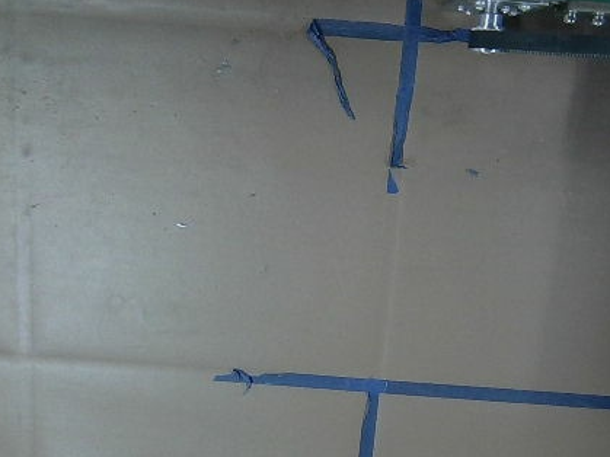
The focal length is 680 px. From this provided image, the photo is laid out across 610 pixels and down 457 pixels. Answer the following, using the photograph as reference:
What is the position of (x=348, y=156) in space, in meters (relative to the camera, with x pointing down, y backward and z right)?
(-0.048, -0.448, 0.029)

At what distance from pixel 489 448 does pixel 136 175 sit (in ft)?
1.038

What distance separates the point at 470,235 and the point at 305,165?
0.121 meters

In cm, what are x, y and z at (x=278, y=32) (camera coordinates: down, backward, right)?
(-12.4, -43.4, -1.7)

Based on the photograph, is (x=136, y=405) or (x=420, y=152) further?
(x=136, y=405)

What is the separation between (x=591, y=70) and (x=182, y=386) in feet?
1.143

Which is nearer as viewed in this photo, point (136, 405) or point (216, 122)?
point (216, 122)

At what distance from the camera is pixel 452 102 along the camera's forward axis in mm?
440

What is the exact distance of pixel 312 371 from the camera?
0.477 m

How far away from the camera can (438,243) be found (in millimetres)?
458

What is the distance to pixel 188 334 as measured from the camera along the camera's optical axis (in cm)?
47.4

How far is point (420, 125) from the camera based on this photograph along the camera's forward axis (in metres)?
0.443

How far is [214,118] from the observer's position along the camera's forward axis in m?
0.445

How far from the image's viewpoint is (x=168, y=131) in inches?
17.63

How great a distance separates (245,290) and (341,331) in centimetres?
7.3

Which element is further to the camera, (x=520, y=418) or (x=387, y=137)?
(x=520, y=418)

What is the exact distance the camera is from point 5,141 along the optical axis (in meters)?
0.451

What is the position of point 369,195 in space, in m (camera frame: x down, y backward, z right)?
(-0.022, -0.453, 0.043)

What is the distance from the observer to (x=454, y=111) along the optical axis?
0.441 meters

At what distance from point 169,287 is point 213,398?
0.087 metres

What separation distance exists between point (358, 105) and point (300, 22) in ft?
0.208
